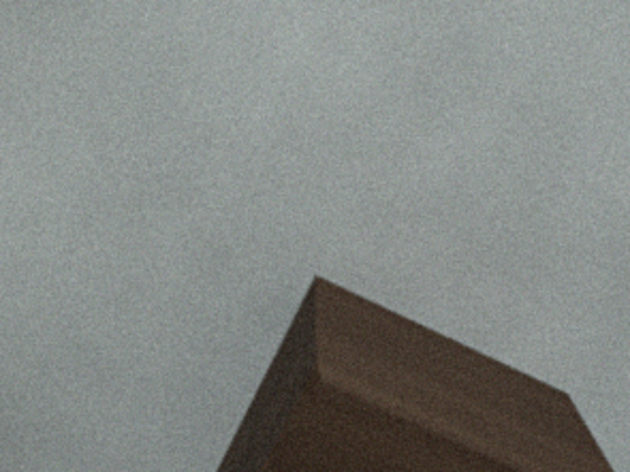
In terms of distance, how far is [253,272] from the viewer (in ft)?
0.65

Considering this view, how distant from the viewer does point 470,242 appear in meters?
0.20

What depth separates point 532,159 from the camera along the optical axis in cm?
19.3

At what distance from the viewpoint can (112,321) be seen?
19.9 centimetres

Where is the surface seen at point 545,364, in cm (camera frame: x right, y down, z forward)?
(3.9, 2.2, 20.1)

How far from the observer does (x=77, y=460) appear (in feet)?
0.67

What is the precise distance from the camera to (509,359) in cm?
20.1

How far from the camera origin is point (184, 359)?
20.1 cm

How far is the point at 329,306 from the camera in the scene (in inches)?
7.14

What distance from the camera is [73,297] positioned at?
198 mm
